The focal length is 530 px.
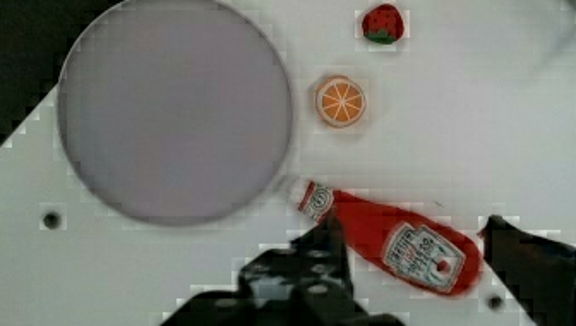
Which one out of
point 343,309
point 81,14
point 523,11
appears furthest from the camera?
point 81,14

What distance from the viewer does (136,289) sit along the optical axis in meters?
0.58

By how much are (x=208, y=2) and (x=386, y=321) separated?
0.52 m

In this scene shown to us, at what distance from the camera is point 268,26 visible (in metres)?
0.57

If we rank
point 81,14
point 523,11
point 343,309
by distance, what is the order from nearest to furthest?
point 343,309 < point 523,11 < point 81,14

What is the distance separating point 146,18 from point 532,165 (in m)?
0.44

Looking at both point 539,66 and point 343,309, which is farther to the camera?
point 539,66

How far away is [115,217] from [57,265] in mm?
79

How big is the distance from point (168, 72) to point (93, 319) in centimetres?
27.4

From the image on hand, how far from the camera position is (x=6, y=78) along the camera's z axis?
1105 mm

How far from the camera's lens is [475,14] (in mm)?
562

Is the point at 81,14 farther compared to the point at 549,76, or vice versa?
the point at 81,14

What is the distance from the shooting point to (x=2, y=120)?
1.11m

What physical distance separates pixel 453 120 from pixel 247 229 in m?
0.25

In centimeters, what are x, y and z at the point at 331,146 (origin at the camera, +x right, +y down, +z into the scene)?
(4.7, -1.8, 57.2)

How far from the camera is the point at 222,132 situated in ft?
1.87

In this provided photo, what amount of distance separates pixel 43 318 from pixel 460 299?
0.44 metres

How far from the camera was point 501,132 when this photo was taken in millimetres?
567

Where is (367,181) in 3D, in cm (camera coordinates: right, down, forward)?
(8.7, 2.0, 57.2)

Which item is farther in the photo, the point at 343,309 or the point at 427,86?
the point at 427,86

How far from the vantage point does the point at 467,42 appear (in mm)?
563

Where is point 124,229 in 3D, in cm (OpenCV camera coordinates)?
(-17.4, 7.0, 57.8)

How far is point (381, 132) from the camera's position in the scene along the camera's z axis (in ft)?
1.87
